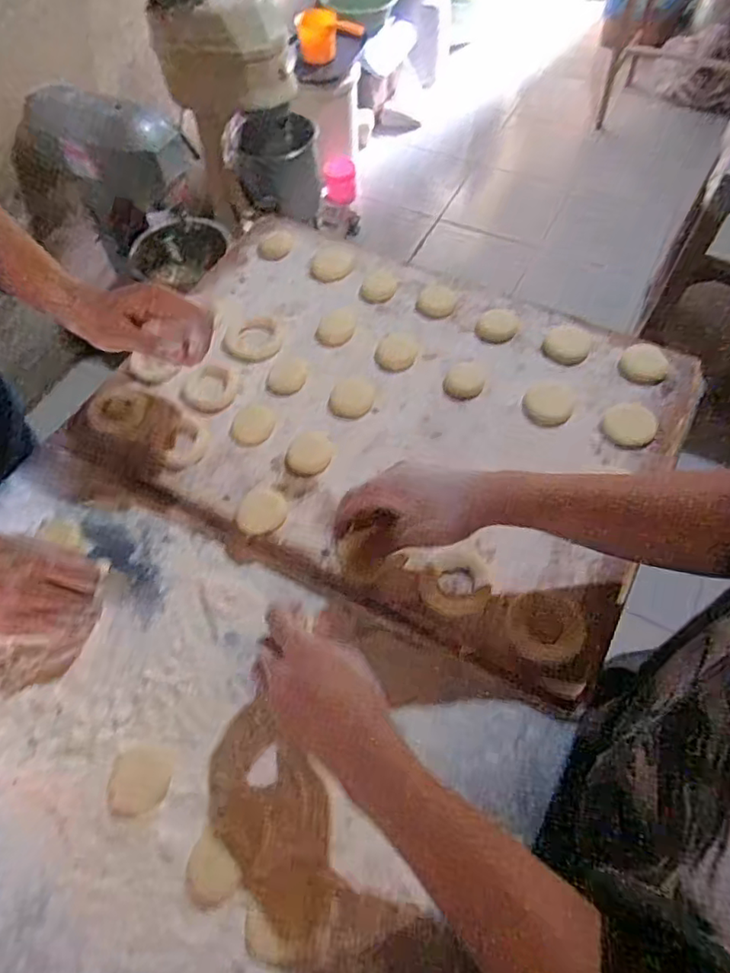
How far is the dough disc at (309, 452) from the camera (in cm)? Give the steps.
Edges: (285, 454), (334, 454)
Actual size ≈ 5.2 cm
Size in the image = 334 − 285 = 49 px
Focal length ≈ 590 px
Distance from the camera = focal length × actual size / size in the image = 590 × 5.2 / 49 = 62.6 cm
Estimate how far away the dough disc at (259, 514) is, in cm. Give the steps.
Edges: (237, 511), (288, 511)
Actual size ≈ 5.2 cm
Size in the image = 288 − 237 = 51 px
Distance from the camera = focal length × actual size / size in the image = 590 × 5.2 / 51 = 60.2 cm
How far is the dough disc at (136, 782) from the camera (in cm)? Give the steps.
Edges: (139, 746), (139, 817)
Actual size ≈ 5.9 cm
Size in the image = 817 − 746 = 71 px
Distance from the camera = focal length × actual size / size in the image = 590 × 5.9 / 71 = 49.0 cm
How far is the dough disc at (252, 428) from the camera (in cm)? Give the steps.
Edges: (231, 426), (275, 426)
Actual size ≈ 4.9 cm
Size in the image = 275 − 231 = 44 px
Distance from the camera = focal length × actual size / size in the image = 590 × 4.9 / 44 = 65.7 cm
